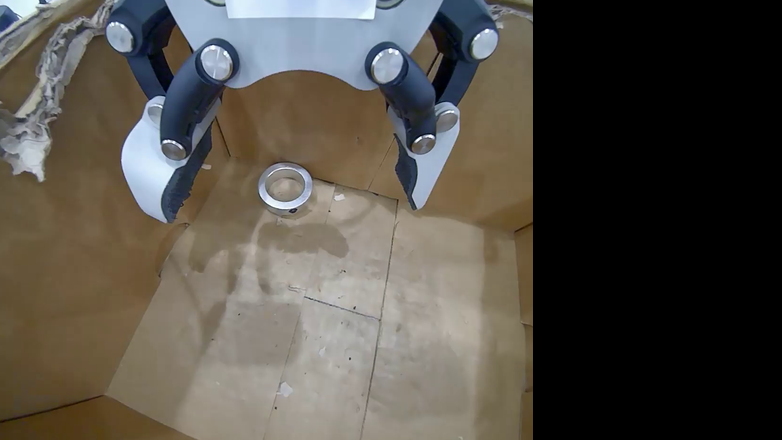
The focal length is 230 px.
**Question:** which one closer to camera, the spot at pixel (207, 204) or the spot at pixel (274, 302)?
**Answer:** spot at pixel (274, 302)

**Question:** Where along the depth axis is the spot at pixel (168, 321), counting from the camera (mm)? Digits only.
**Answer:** 480

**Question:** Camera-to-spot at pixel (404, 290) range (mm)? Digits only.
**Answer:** 446

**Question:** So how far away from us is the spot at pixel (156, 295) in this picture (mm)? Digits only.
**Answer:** 508

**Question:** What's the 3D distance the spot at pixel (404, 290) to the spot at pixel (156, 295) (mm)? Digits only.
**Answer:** 530

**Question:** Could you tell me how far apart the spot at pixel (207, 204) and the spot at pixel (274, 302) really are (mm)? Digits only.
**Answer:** 290

